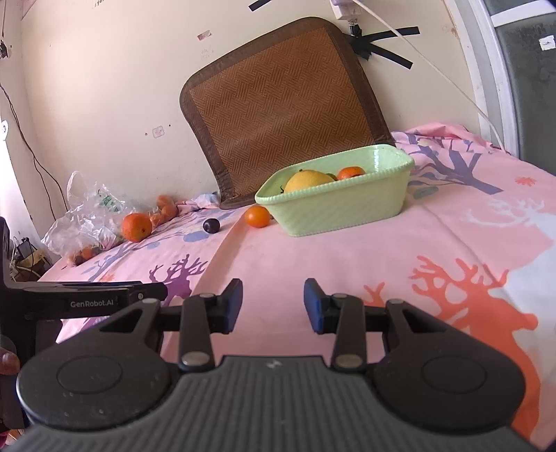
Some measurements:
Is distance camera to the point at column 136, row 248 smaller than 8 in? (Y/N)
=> N.
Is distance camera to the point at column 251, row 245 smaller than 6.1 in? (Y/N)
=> N.
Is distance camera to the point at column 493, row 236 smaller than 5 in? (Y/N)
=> N.
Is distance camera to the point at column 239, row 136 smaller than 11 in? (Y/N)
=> N.
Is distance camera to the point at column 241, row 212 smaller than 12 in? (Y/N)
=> N.
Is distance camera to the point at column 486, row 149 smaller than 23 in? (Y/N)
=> Y.
